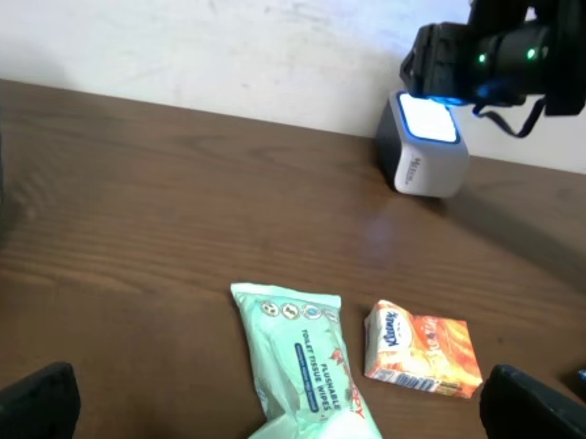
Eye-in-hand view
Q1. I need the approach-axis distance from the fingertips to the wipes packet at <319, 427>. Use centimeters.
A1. Around 9.2cm to go.

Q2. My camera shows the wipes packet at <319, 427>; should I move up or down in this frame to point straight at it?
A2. The gripper should go down.

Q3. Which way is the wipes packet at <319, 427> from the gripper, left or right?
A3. Right, that's it.

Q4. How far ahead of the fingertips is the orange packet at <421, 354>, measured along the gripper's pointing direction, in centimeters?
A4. I'd say 15.2cm.

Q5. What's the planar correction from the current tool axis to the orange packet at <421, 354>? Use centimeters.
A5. It's 9.8cm right and 12.5cm down in the gripper's frame.

